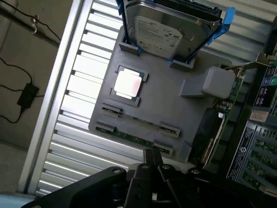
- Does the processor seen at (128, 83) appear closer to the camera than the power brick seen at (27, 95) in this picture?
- Yes.
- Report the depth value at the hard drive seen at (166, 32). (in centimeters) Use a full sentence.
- In this image, the depth of the hard drive seen at (166, 32) is roughly 20.6 cm.
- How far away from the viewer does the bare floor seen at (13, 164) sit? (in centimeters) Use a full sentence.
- The camera sees the bare floor seen at (13, 164) at a depth of 111.9 cm.
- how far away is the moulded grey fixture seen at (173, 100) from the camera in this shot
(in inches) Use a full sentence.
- The moulded grey fixture seen at (173, 100) appears at a camera distance of 12.4 in.
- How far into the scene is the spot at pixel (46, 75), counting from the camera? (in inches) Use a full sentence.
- Looking through the camera, the spot at pixel (46, 75) is about 46.7 in away.
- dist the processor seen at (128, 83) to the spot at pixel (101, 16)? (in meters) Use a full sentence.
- The estimated distance from the spot at pixel (101, 16) to the processor seen at (128, 83) is 0.143 m.
